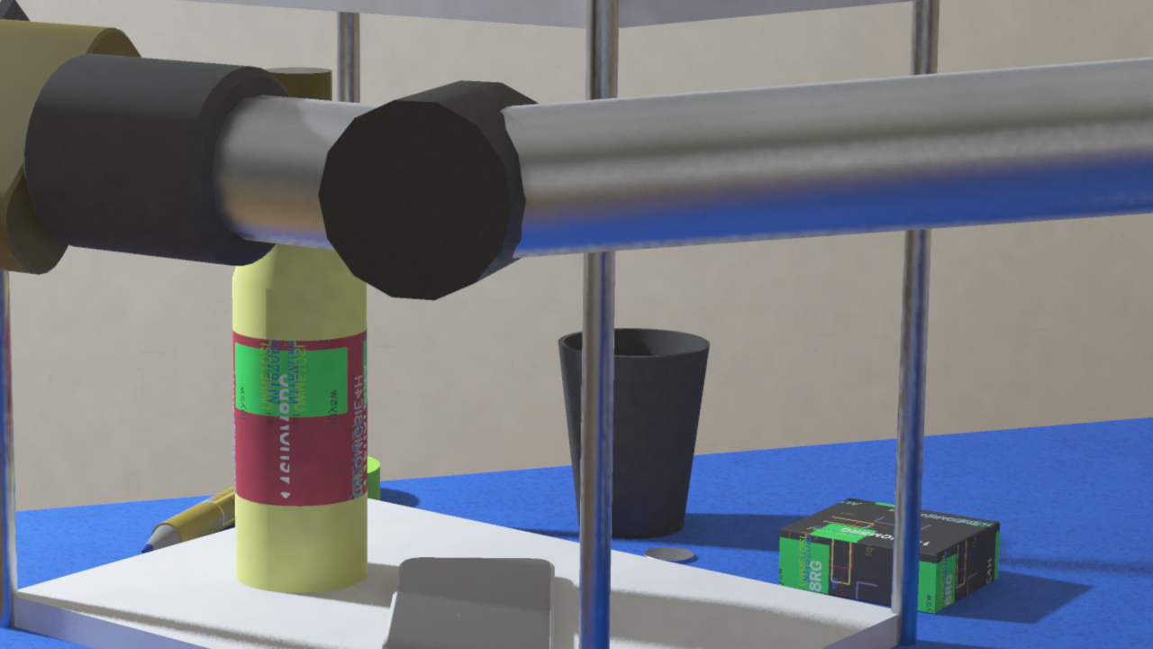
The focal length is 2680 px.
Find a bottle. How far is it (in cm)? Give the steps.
Location: (300, 410)
Opposite edges: (234, 418), (367, 418)
Size in the image = 367 - 234 = 133 px
True size ≈ 5.9 cm
Distance = focal length × true size / size in the image = 2680 × 5.9 / 133 = 118.9 cm
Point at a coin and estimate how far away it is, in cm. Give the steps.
Location: (670, 554)
Opposite edges: (644, 555), (693, 555)
Size in the image = 693 - 644 = 49 px
True size ≈ 2.4 cm
Distance = focal length × true size / size in the image = 2680 × 2.4 / 49 = 131.3 cm
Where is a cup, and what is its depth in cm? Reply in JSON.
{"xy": [644, 425], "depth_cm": 133.1}
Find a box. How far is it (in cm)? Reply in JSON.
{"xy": [864, 549], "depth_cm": 124.0}
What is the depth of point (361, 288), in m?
1.194
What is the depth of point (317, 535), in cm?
119.5
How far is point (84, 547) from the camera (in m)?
1.321
